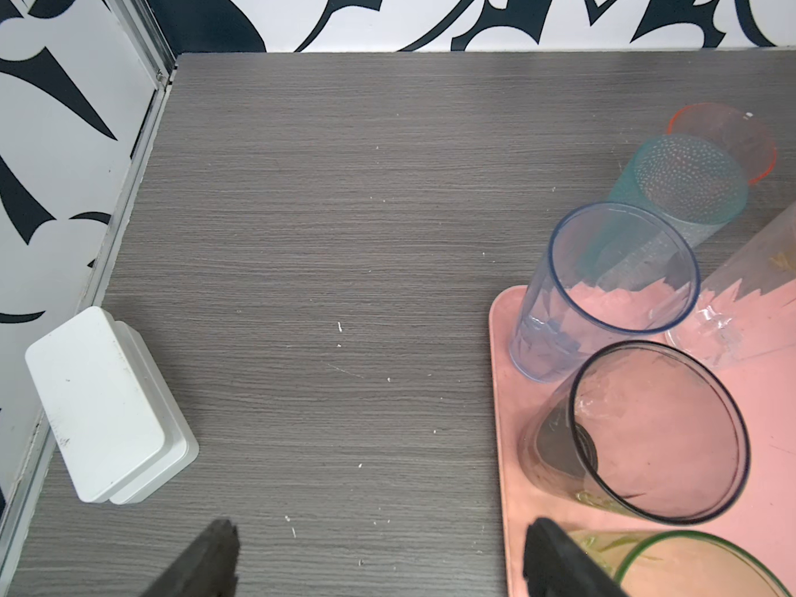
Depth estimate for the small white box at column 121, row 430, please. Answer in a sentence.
I'd estimate 28.5 cm.

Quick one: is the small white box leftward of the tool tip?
Yes

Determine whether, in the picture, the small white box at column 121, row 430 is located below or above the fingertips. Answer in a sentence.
In the picture, the small white box at column 121, row 430 is above the fingertips.

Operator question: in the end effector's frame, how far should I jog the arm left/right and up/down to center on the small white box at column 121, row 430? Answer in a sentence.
You'd move 18.7 cm left and 10.6 cm down.

